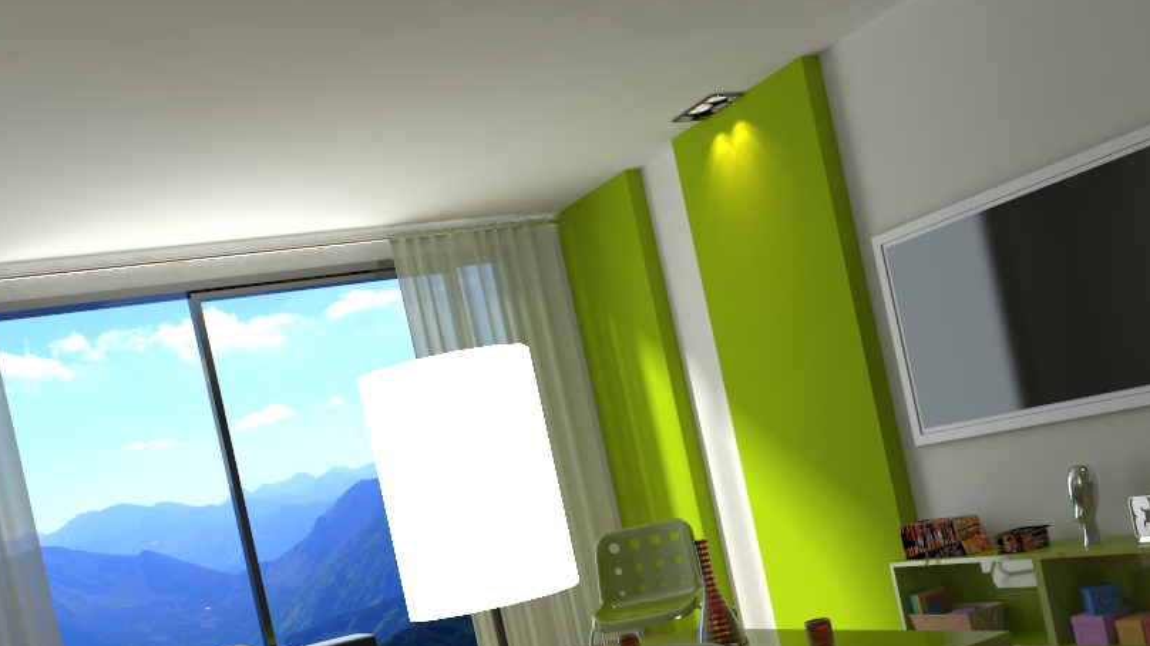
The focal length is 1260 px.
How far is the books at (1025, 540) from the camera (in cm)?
492.4
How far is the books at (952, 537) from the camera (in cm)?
528.3
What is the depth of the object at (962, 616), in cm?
530.3
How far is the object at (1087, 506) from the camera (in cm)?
465.5
